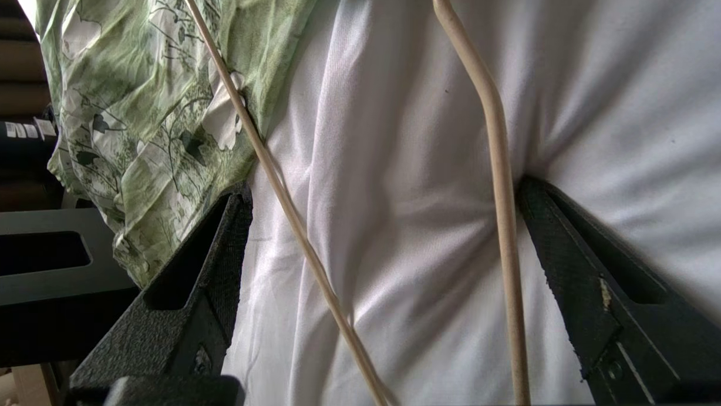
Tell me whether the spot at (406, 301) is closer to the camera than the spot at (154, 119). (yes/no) Yes.
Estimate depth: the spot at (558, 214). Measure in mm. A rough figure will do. Around 83 millimetres.
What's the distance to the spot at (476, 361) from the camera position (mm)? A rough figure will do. Around 110 millimetres.
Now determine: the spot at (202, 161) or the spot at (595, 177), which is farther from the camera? The spot at (202, 161).
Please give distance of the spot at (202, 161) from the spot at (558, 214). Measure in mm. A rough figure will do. Around 200 millimetres.
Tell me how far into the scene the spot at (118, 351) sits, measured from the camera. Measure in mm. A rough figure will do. Around 66 millimetres.
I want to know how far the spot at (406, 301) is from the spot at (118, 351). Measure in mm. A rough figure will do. Around 82 millimetres.
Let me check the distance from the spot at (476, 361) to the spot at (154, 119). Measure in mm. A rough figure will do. Around 248 millimetres.
